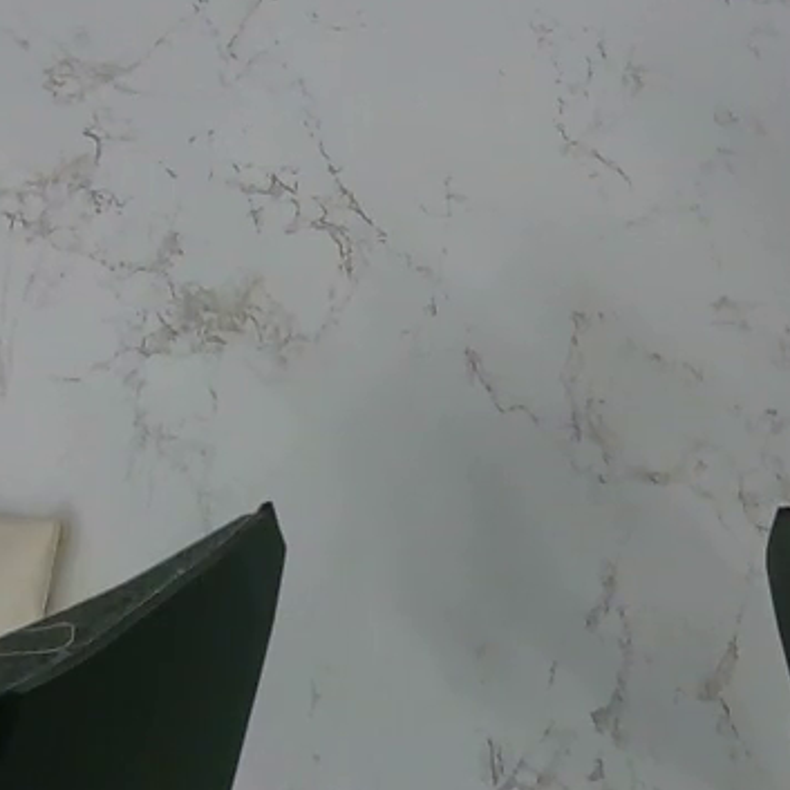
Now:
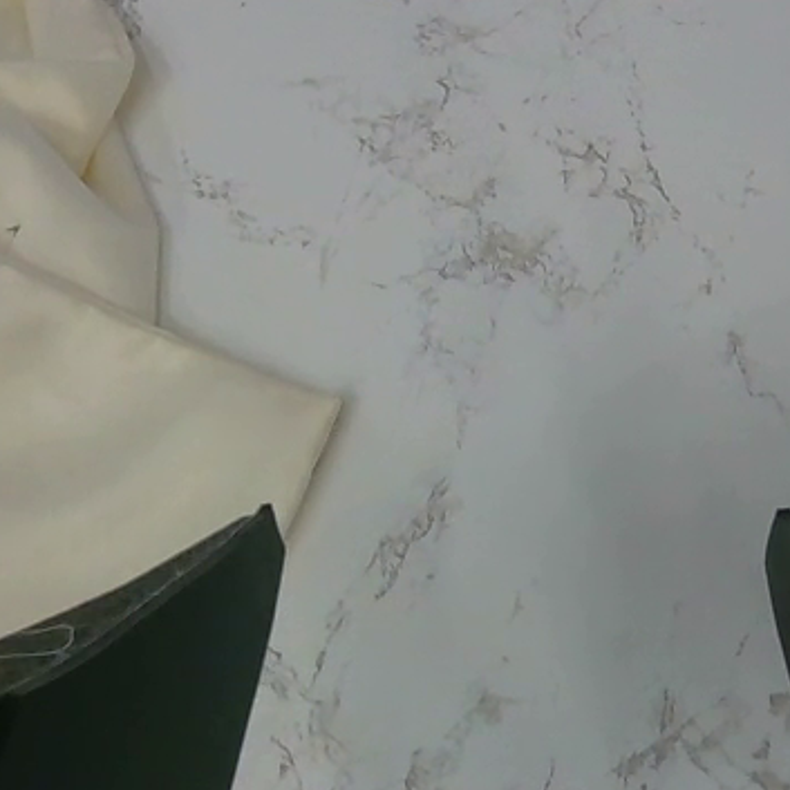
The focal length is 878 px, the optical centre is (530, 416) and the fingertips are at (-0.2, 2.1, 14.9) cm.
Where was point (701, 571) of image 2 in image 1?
[496, 607]
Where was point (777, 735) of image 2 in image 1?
[608, 751]
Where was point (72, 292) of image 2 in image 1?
out of view
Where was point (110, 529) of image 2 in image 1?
out of view
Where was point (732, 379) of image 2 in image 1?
[479, 399]
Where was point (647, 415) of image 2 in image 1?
[402, 457]
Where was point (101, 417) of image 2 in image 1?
out of view
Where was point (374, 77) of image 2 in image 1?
[7, 138]
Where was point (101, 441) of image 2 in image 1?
out of view
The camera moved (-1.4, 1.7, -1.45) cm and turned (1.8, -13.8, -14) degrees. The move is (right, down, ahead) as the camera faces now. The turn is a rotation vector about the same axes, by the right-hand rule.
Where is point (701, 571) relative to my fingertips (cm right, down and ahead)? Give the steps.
Match in image 1: (496, 607)
Lens distortion: small
Corrected for the turn = (496, 607) rotated by (-1.8, 13.8, 14) degrees = (658, 651)
Shift in y = 651 - 571 = 80 px
Pixels from centre = 651 - 416 = 235 px
Depth = (focal length * move down - pixels from centre * move ahead) / shift = (878 * 1.7 - 235 * (-1.45)) / 80 = (1492.6 - (-340.75)) / 80 = 1833.35 / 80 = 22.9 cm
Right of the camera = (x - centre x) * depth / focal length = (701 - 530) * 22.9 / 878 = 4.5 cm
Down from the camera = (y - centre y) * depth / focal length = (571 - 416) * 22.9 / 878 = 4.0 cm
From the fingertips = (right, down, depth) - fingertips = (4.5, 4.0, 22.9) - (-0.2, 2.1, 14.9) = (4.7, 1.9, 8.0) cm
Between the fingers? no
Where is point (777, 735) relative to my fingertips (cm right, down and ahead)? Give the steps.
Match in image 1: (608, 751)
Lens distortion: small
Corrected for the turn = (608, 751) rotated by (-1.8, 13.8, 14) degrees = (736, 833)
Shift in y = 833 - 735 = 98 px
Pixels from centre = 833 - 416 = 417 px
Depth = (focal length * move down - pixels from centre * move ahead) / shift = (878 * 1.7 - 417 * (-1.45)) / 98 = (1492.6 - (-604.65)) / 98 = 2097.25 / 98 = 21.4 cm
Right of the camera = (x - centre x) * depth / focal length = (777 - 530) * 21.4 / 878 = 6.0 cm
Down from the camera = (y - centre y) * depth / focal length = (735 - 416) * 21.4 / 878 = 7.8 cm
From the fingertips = (right, down, depth) - fingertips = (6.0, 7.8, 21.4) - (-0.2, 2.1, 14.9) = (6.2, 5.7, 6.5) cm
Between the fingers? no
